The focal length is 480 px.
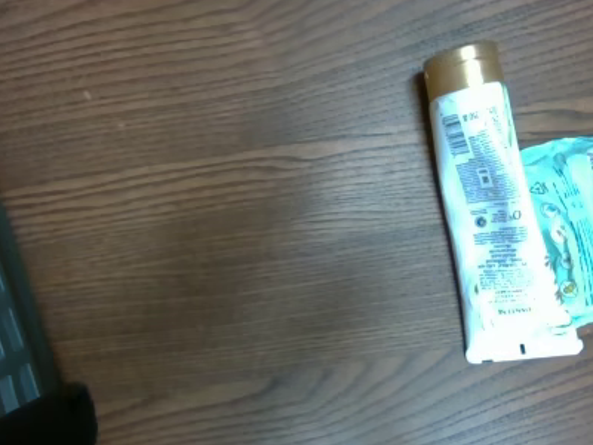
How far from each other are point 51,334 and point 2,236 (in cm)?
7.6

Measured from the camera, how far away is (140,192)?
34.9 cm

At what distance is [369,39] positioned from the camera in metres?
0.334

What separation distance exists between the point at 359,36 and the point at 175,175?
16.0 cm

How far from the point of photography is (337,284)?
13.51 inches

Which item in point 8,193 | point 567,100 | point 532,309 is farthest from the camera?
point 8,193

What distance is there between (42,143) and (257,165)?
0.150 meters

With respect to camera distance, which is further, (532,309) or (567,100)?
(567,100)

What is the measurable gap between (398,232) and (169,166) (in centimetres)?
16.7

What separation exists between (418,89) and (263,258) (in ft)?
0.530

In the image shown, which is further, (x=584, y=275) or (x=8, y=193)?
(x=8, y=193)

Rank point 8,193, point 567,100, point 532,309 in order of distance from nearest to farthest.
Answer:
point 532,309 < point 567,100 < point 8,193

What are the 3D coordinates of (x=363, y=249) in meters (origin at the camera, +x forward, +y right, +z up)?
(0.341, 0.049, -0.020)

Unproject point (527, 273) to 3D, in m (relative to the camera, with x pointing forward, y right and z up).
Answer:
(0.296, 0.148, -0.033)

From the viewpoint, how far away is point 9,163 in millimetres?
355

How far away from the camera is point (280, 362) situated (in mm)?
349

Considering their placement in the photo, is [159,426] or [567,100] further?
[159,426]

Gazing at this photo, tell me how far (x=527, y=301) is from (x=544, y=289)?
0.53 inches

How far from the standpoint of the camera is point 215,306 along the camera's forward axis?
1.148 ft

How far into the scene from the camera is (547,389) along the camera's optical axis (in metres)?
0.336

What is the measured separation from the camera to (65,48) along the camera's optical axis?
34.8 centimetres

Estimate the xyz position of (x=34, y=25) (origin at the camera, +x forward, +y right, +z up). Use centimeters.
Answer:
(34.9, -17.8, 13.4)

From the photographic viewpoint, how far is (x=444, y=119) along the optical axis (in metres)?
0.299
